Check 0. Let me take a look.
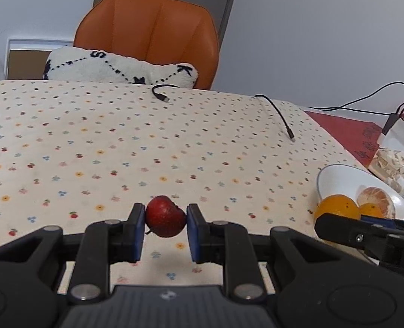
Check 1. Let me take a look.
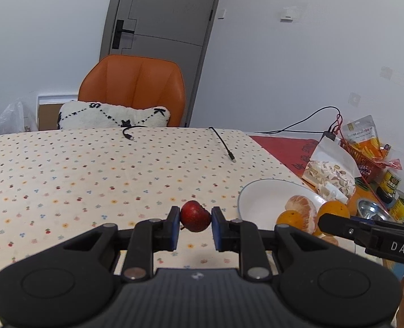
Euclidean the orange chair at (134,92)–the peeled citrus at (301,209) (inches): 33
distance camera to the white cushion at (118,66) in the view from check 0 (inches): 31
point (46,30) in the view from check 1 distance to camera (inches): 38
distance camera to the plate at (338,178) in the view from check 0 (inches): 14
